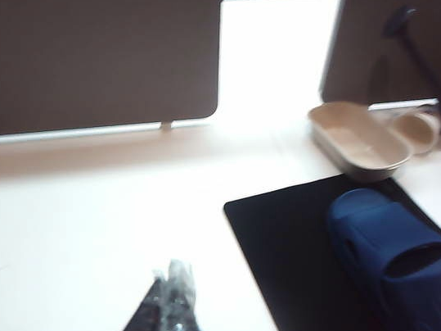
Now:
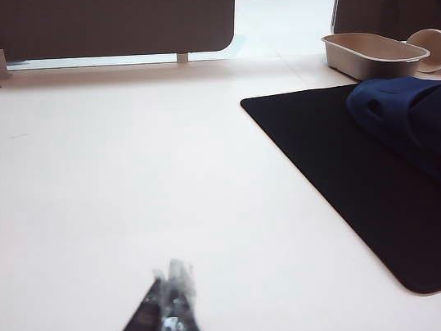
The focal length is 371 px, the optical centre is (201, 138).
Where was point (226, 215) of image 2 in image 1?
out of view
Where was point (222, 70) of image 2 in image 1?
[206, 142]
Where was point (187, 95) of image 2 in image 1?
[171, 191]
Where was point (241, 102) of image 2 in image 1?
[225, 206]
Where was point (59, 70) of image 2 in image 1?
[39, 143]
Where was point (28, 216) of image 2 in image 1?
out of view
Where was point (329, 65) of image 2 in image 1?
[314, 139]
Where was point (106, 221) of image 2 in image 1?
out of view
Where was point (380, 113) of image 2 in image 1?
[357, 259]
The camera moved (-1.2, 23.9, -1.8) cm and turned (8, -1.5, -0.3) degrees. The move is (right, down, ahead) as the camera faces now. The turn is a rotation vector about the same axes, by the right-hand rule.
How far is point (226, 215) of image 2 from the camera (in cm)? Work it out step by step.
Match in image 1: out of view, so can't triangulate
Estimated depth ≈ 34.8 cm
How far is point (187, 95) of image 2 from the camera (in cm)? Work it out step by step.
Match in image 1: (171, 191)
Lens distortion: small
Corrected for the turn = (171, 191) rotated by (-8, 1.5, 0.3) degrees = (180, 245)
Disparity in y = 245 − 95 = 150 px
Pixels from centre = 245 − 138 = 107 px
Depth = (focal length × move down − pixels from centre × move ahead) / disparity = (371 × 23.9 − 107 × (-1.8)) / 150 = (8866.9 − (-192.6)) / 150 = 9059.5 / 150 = 60.4 cm
